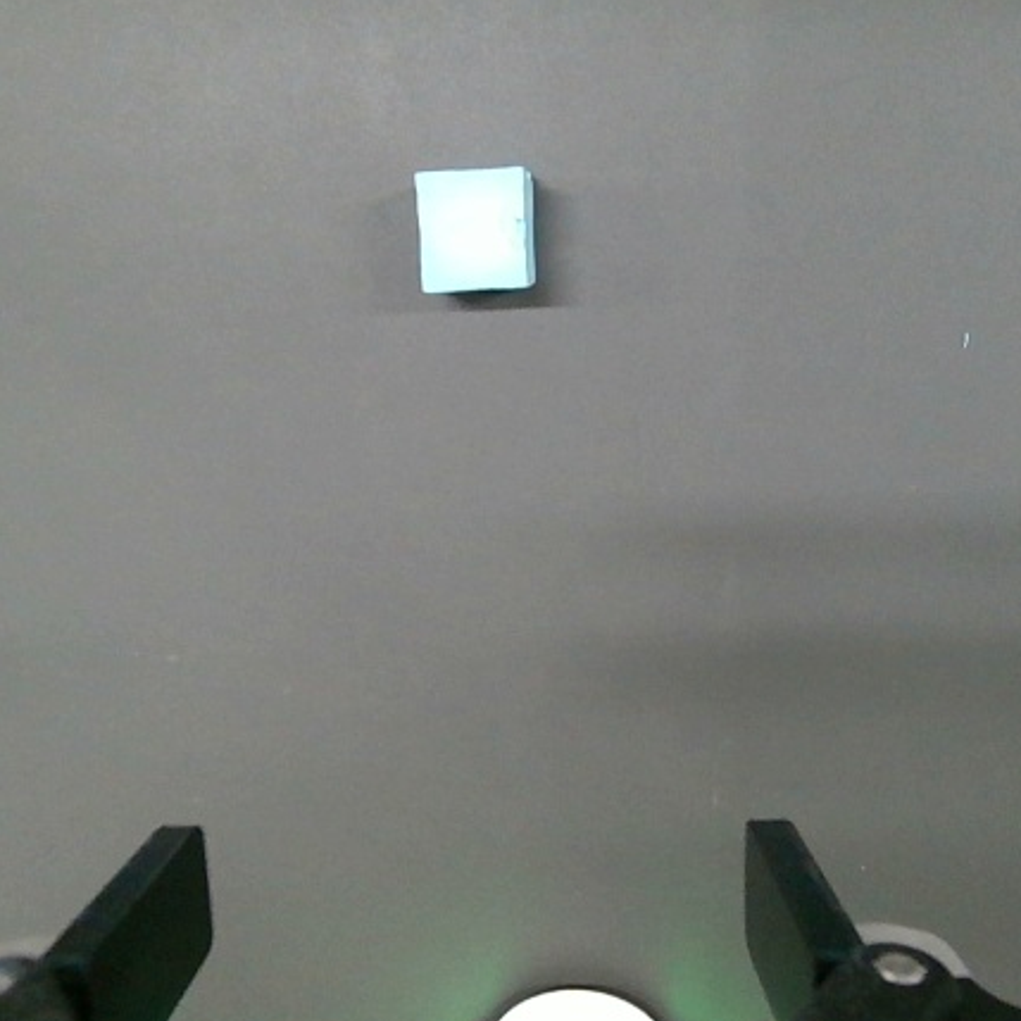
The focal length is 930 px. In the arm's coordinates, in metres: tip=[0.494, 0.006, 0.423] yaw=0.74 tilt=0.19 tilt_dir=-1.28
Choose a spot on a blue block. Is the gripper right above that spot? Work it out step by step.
Blue block: at (474, 213)
Where the gripper would land: (577, 457)
Gap right in the picture ≈ -0.050 m
Gap up in the picture ≈ 0.141 m
Picture right, in the arm's axes = (cos(yaw), sin(yaw)) = (cos(0.74), sin(0.74)) = (0.738, 0.674)
Picture up, in the arm's axes = (-sin(yaw), cos(yaw)) = (-0.674, 0.738)
Move = gap right × picture right + gap up × picture up = -0.050 × (0.738, 0.674) + 0.141 × (-0.674, 0.738) = (-0.132, 0.070) m
Goal = tip + move = (0.494, 0.006) + (-0.132, 0.070) = (0.362, 0.076) m
Distance to move = √((-0.132)² + 0.070²) = 0.149 m
Lined up (within 0.02 m)? 0.149 ≥ 0.02, so no
